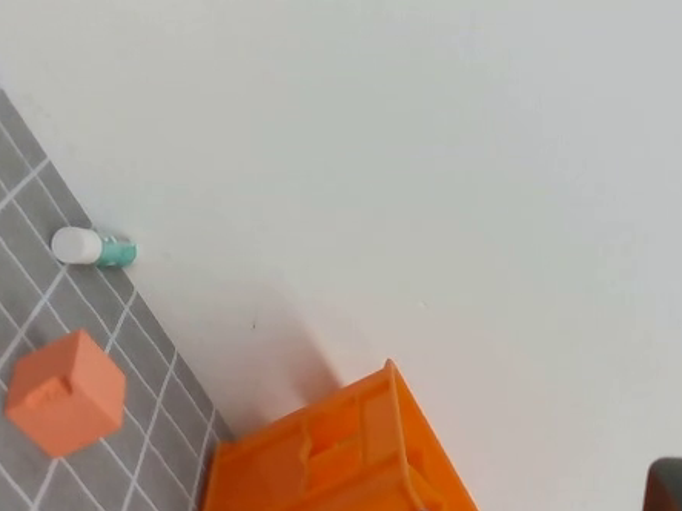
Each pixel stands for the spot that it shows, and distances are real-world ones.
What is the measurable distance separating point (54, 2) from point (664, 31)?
0.351 metres

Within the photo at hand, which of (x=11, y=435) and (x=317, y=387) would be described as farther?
(x=317, y=387)

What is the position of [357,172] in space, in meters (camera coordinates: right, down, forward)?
(0.010, -0.052, 0.579)

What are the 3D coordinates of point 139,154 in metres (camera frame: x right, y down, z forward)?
(-0.124, -0.062, 0.575)

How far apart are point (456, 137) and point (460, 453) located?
9.11 inches

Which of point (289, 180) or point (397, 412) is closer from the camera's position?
point (397, 412)

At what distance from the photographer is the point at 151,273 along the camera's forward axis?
23.74 inches

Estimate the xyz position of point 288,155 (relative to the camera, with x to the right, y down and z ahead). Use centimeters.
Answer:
(-3.3, -6.2, 57.6)

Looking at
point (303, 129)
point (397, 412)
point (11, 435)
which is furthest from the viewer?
point (303, 129)

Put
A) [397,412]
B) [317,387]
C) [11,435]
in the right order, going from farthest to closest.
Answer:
1. [317,387]
2. [397,412]
3. [11,435]

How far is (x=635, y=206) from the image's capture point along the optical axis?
0.582 m

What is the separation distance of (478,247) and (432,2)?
0.155 m

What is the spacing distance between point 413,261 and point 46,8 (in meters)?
0.266

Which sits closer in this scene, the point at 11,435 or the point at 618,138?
the point at 11,435

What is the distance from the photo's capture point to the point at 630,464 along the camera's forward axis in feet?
2.157

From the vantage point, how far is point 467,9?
0.543 meters

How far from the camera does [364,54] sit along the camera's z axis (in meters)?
0.554

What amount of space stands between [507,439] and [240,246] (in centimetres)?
23.5

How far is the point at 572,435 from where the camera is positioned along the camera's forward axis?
0.649m

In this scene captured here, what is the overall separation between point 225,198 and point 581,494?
1.103ft

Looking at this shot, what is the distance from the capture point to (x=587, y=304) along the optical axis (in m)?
0.609

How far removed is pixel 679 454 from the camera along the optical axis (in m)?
0.653

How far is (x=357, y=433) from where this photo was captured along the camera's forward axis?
527 mm
